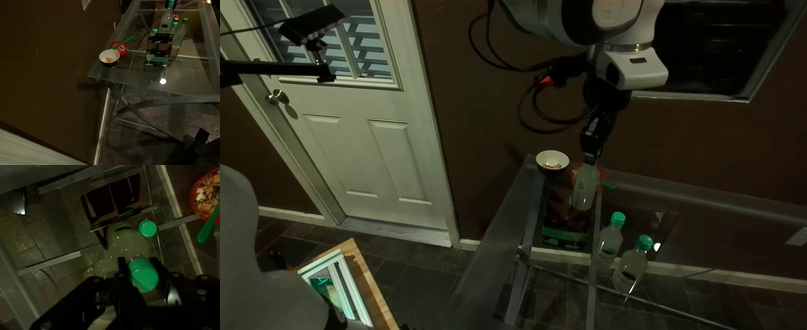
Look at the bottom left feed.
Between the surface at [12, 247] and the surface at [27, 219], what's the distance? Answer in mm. About 796 mm apart.
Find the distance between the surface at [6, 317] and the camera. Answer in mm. The surface at [6, 317] sits about 1413 mm away.
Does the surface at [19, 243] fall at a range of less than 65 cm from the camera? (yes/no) no
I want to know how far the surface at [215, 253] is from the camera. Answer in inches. Maybe 19.5 in.
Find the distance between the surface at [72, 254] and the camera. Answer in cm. Roughly 45.8 cm from the viewpoint.
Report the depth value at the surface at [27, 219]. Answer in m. Looks like 1.153 m.
